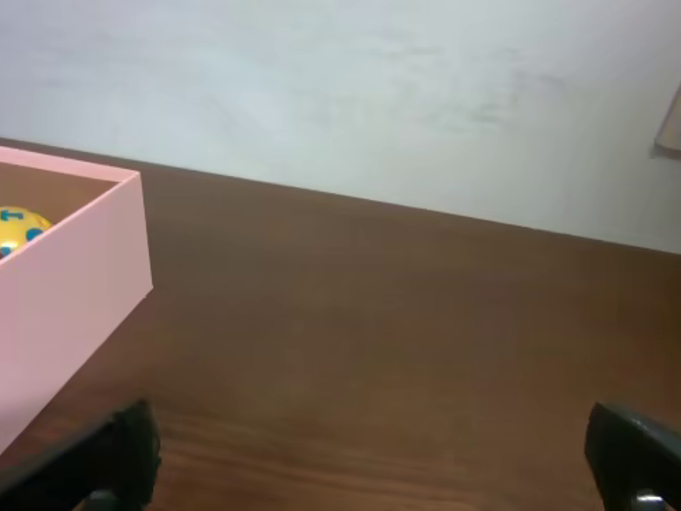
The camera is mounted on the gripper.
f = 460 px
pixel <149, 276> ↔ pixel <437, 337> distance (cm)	24.6
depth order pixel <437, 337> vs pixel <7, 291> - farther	pixel <437, 337>
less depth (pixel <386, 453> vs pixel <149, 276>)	pixel <386, 453>
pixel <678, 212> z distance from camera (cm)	57.9
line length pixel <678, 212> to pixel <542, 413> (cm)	43.4
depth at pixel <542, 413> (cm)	32.7
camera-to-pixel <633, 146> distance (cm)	54.6
